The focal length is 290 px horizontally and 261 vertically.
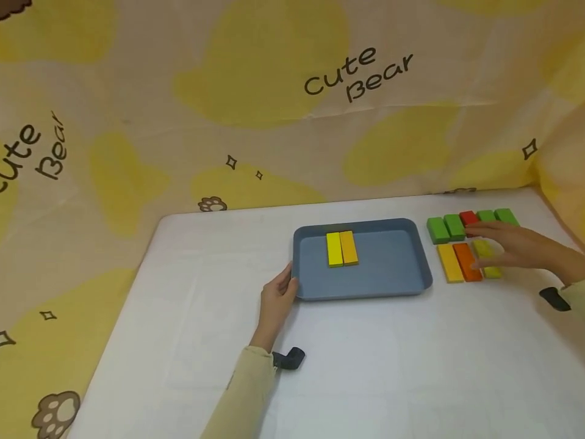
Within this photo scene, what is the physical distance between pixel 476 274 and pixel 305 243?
0.357 meters

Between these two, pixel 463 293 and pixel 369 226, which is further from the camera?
pixel 369 226

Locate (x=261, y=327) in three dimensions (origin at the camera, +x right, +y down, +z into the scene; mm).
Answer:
(-54, 212, 516)

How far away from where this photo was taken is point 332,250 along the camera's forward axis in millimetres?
634

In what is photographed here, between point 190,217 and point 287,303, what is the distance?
0.409 metres

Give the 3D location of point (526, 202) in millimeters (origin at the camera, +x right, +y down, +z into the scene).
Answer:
(531, -42, 617)

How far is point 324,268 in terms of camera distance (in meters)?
0.620

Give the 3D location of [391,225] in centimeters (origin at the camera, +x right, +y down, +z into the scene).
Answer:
(22.7, 1.5, 64.7)

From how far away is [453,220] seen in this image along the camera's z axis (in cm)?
61.3

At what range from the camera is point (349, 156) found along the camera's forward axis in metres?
0.617

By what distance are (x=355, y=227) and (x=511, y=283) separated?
12.99 inches

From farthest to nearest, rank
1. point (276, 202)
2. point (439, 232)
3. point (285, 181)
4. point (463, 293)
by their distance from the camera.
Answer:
point (276, 202), point (285, 181), point (439, 232), point (463, 293)

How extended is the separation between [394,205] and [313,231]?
212mm

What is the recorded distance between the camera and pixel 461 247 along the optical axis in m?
0.587

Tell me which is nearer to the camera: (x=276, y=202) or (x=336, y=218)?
(x=336, y=218)

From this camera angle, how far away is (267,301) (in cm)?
53.5

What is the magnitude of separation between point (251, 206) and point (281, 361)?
0.434 m

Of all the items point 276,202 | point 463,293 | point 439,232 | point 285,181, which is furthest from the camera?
point 276,202

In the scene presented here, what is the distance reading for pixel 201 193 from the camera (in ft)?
2.455

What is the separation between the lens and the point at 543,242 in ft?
1.395

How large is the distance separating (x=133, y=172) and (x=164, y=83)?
0.245 metres

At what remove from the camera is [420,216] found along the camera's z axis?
64.0cm
